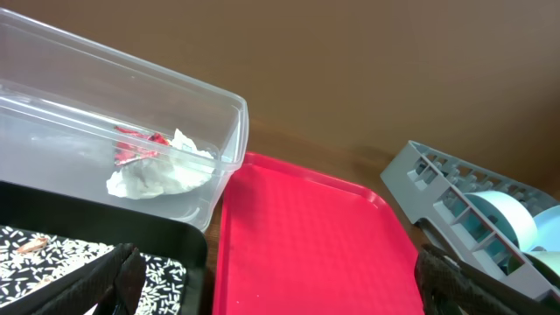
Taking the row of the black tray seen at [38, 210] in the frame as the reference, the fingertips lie below it.
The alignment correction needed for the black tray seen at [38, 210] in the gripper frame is 0.201 metres left and 0.069 metres down.
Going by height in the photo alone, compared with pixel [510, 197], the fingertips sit lower.
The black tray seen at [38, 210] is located 0.244 metres from the end effector's fingertips.
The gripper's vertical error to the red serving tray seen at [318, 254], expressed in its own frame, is 0.190 metres down.
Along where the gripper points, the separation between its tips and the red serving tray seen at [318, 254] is 0.194 metres.
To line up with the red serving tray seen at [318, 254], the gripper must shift right.
